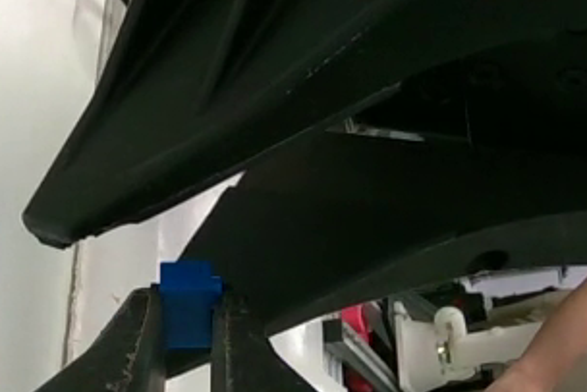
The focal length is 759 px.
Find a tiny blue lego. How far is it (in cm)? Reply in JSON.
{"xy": [188, 298], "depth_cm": 14.3}
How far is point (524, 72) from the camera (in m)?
0.15
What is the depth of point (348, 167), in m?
0.18
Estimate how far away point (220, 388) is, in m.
0.10
